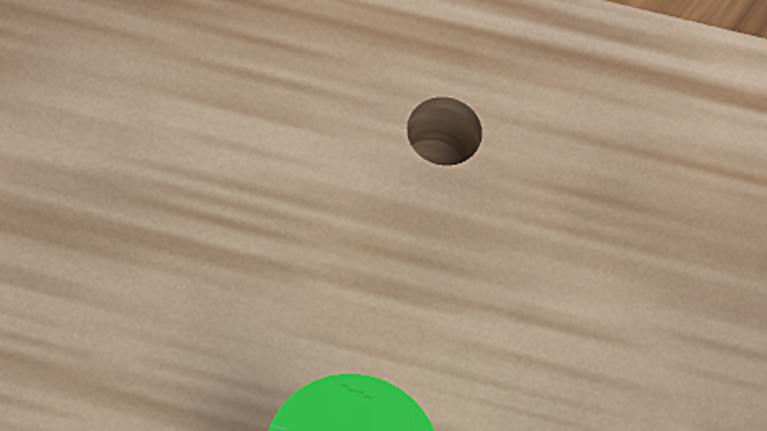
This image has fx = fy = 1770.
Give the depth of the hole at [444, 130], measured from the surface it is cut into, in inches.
0.7
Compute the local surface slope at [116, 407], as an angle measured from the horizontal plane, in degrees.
0
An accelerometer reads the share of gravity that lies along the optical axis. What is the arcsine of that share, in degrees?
67
